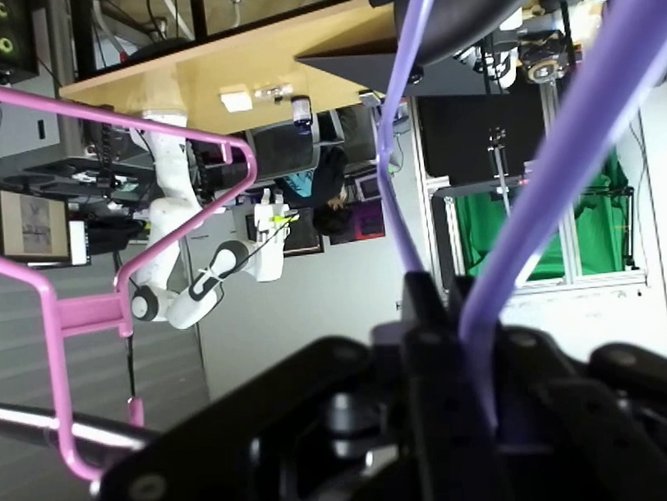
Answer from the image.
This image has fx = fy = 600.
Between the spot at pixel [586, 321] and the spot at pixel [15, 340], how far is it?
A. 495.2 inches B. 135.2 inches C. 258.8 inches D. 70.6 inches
B.
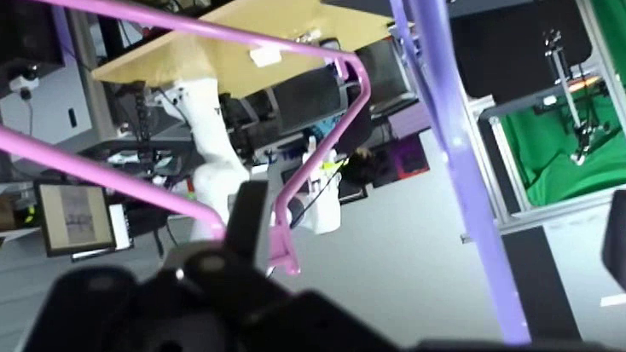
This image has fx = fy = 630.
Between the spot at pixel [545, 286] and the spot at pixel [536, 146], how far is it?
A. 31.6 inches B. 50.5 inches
A.
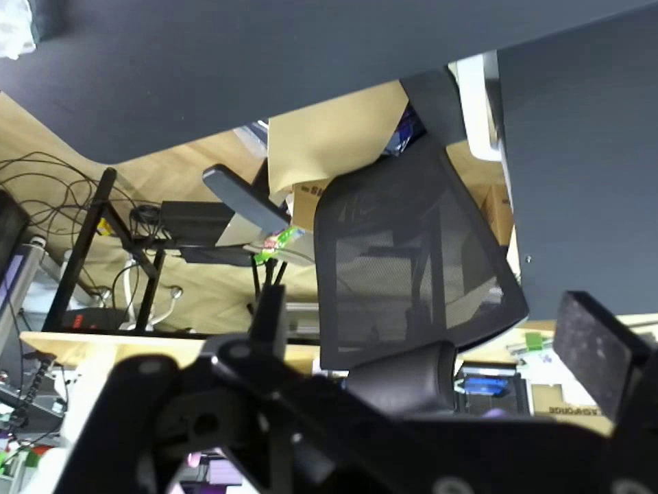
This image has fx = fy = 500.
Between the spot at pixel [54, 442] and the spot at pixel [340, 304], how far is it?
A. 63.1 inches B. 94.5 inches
A.
